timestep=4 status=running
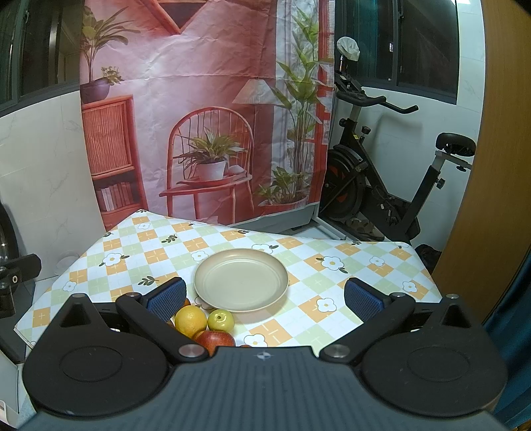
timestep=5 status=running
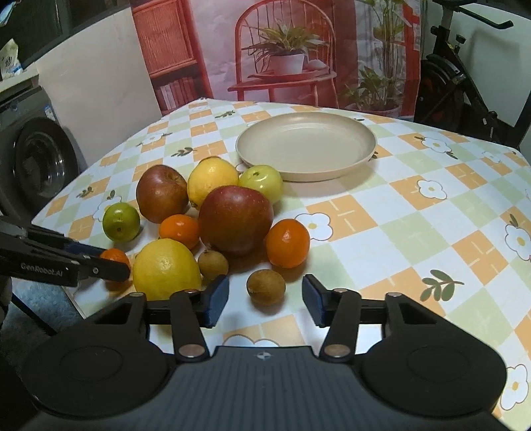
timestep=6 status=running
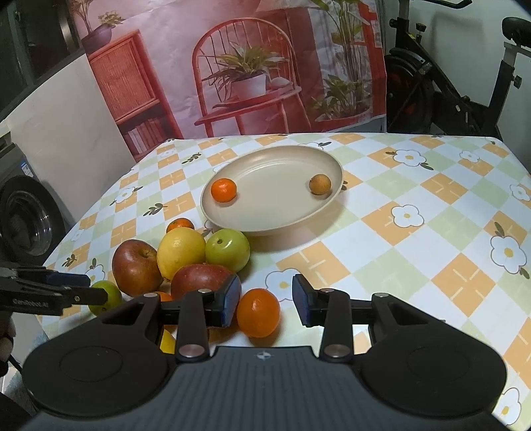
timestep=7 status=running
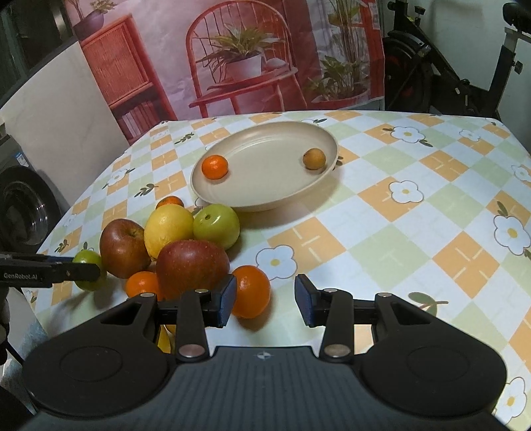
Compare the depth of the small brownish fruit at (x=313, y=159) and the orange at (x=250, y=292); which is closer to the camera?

The orange.

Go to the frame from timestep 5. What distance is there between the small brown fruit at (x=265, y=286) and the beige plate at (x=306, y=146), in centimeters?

Around 24.3cm.

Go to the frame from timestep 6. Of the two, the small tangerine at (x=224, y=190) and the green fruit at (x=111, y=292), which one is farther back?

The small tangerine.

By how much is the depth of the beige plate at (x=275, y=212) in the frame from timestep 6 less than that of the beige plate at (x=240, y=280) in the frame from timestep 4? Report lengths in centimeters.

20.8cm.

